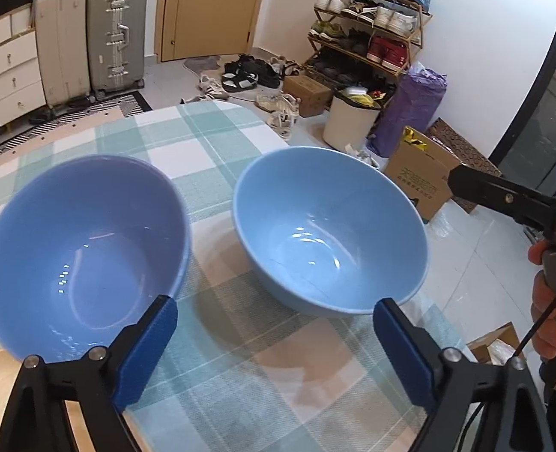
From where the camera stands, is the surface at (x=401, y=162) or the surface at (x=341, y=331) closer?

Should be the surface at (x=341, y=331).

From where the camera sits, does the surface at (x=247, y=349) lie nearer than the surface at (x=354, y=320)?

Yes

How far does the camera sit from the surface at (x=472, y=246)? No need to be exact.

Approximately 140 centimeters.

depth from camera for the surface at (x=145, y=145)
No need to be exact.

Somewhere near 39 centimeters.

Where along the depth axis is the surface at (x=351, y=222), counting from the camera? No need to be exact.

Looks like 32 centimeters.

